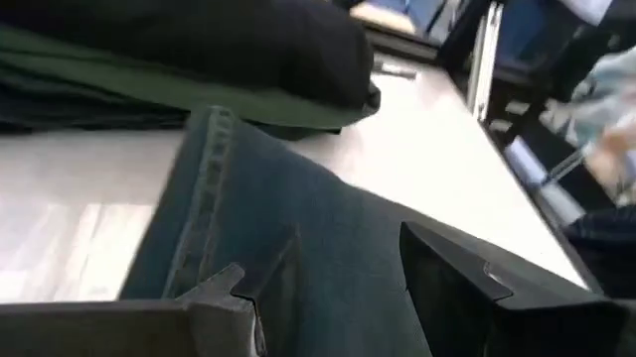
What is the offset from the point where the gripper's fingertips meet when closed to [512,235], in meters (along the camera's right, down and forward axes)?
(0.182, 0.036, 0.210)

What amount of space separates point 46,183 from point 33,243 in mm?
39

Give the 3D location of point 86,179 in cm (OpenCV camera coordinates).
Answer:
(-14.6, 0.0, 19.9)

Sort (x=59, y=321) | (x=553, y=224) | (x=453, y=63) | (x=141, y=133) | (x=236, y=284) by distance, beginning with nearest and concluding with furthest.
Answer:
(x=59, y=321), (x=236, y=284), (x=141, y=133), (x=553, y=224), (x=453, y=63)

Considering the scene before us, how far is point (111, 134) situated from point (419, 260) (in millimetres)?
230

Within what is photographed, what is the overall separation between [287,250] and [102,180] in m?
0.177

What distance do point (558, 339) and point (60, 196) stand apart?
23.5 cm

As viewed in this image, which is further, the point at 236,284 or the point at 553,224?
the point at 553,224

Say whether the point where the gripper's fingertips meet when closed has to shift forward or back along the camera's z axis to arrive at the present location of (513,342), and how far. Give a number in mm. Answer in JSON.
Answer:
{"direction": "back", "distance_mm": 57}

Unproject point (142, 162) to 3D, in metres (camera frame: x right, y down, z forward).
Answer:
(-0.122, -0.012, 0.220)

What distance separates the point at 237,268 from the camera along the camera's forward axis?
0.071 metres

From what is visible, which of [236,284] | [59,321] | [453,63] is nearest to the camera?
[59,321]

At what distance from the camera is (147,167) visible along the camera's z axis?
219mm

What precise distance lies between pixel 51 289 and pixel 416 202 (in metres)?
0.269

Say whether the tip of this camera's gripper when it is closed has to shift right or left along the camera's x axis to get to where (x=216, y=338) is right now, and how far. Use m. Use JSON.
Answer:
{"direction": "left", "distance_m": 0.024}

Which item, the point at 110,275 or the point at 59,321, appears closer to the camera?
the point at 59,321

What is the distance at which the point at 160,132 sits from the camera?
9.48 inches

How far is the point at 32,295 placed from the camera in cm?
15.3

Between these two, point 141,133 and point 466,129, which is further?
point 466,129

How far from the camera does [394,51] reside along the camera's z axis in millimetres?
495

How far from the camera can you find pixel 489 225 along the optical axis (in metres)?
0.318

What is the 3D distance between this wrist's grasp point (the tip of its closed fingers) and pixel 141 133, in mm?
196

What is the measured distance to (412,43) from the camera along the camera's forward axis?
505 millimetres

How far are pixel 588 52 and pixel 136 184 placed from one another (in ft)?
2.299

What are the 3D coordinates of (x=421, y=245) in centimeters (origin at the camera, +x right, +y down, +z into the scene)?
(2.7, 1.8, 8.6)

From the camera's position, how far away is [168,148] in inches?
9.23

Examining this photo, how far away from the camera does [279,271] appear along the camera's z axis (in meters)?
0.074
